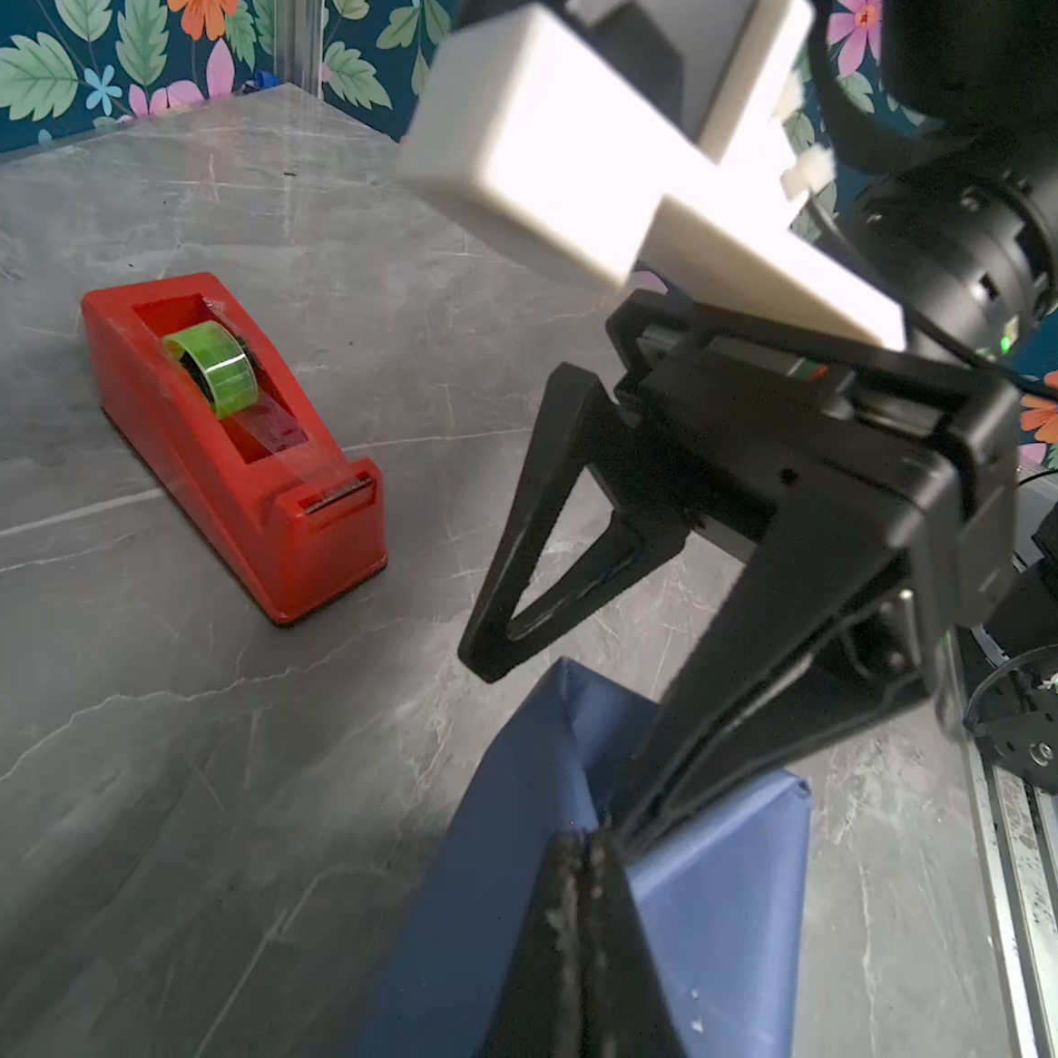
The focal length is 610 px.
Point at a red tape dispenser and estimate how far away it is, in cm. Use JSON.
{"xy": [200, 390], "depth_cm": 26.2}
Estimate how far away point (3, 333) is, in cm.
31.9
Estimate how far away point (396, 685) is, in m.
0.283
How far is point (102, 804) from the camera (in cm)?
21.8
